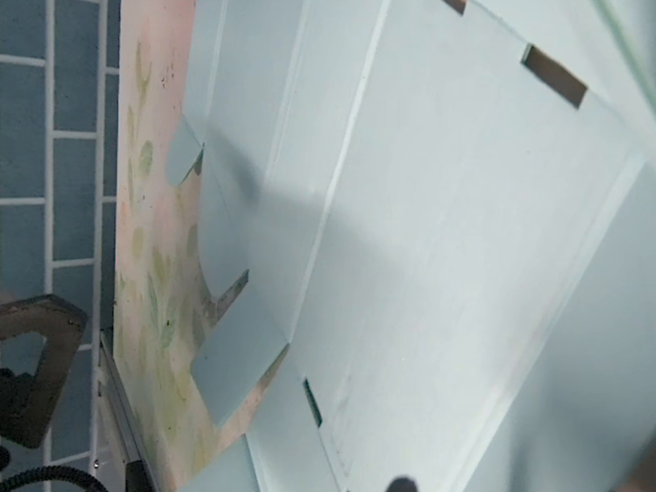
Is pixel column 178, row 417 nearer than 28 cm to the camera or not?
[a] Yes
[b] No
[b]
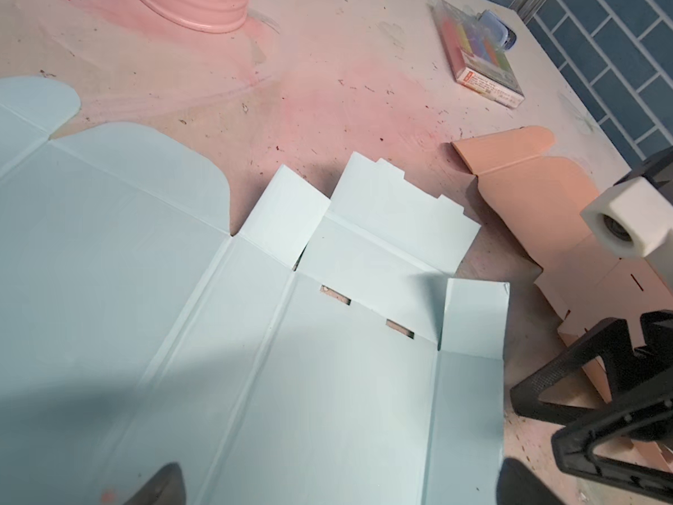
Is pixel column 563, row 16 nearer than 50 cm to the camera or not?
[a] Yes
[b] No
[b]
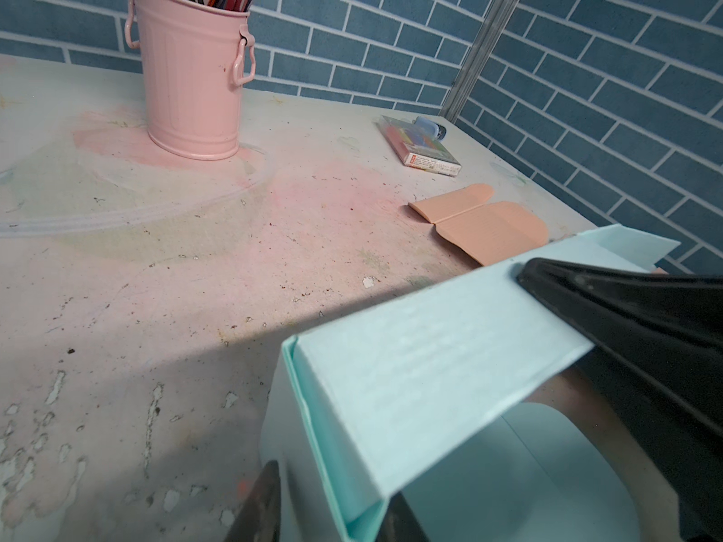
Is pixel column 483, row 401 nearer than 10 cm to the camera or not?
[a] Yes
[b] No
[a]
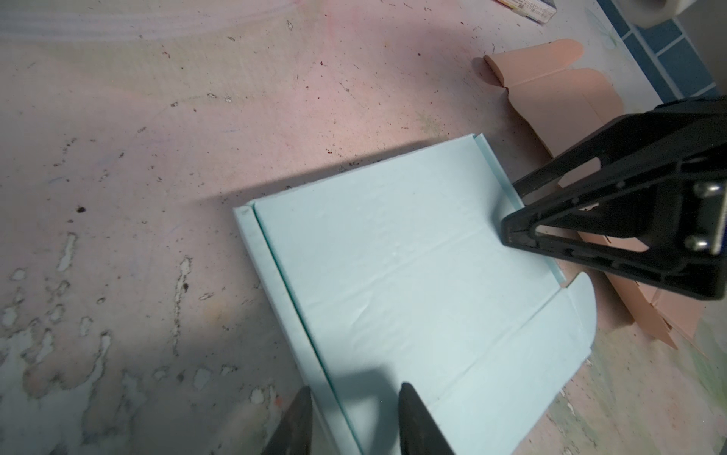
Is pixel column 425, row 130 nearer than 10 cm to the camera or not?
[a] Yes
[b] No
[b]
